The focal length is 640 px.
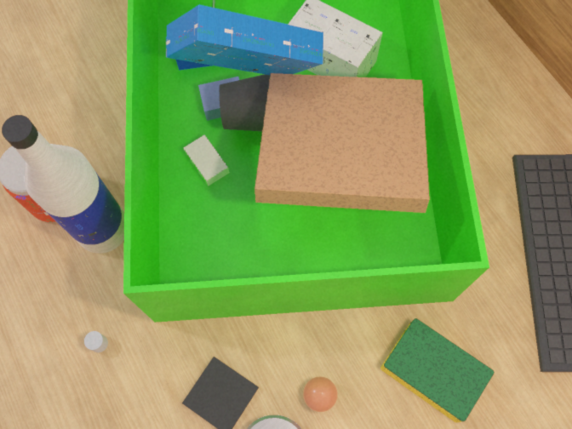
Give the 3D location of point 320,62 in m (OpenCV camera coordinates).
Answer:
(0.042, -0.187, 0.791)

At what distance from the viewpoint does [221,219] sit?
90.3 centimetres

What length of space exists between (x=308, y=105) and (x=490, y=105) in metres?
0.319

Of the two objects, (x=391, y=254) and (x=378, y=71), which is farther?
(x=378, y=71)

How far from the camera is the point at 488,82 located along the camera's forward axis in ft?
3.207

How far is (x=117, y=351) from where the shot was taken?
84.4 centimetres

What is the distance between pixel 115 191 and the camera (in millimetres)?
923

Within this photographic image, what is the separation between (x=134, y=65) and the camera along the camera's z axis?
0.808 meters

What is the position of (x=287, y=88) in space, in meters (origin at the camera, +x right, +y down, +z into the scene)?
(0.001, -0.161, 0.822)

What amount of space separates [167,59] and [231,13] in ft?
0.985

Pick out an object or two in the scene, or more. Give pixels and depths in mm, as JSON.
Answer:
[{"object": "box", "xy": [344, 143], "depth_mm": 769}, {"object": "bottle", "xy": [67, 187], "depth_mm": 706}, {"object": "tile", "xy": [220, 395], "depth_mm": 816}, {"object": "ball", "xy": [320, 394], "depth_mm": 782}]

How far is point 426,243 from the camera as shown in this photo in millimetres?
888

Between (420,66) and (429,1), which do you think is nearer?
(429,1)

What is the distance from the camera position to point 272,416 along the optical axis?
2.567ft

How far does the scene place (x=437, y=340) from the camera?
2.648 feet

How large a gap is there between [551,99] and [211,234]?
1.779ft

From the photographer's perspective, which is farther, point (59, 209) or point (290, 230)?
point (290, 230)

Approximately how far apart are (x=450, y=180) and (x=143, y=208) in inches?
15.17
